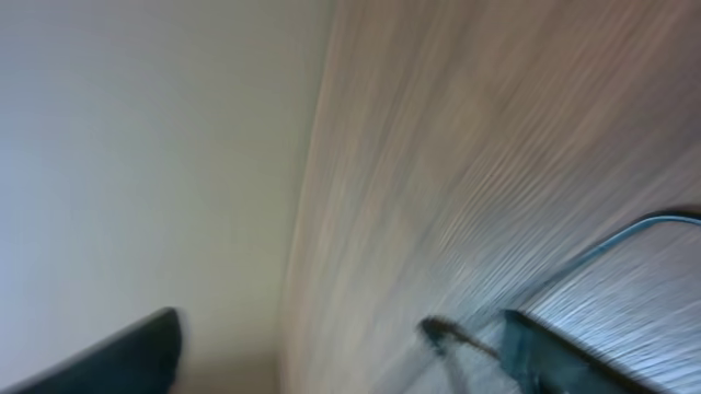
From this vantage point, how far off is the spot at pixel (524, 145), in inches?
7
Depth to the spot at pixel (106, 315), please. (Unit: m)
0.77
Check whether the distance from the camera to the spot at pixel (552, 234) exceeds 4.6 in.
Yes.
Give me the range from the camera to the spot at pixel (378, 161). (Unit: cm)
32
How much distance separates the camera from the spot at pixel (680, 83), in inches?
4
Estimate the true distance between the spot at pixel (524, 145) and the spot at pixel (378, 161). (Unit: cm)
17
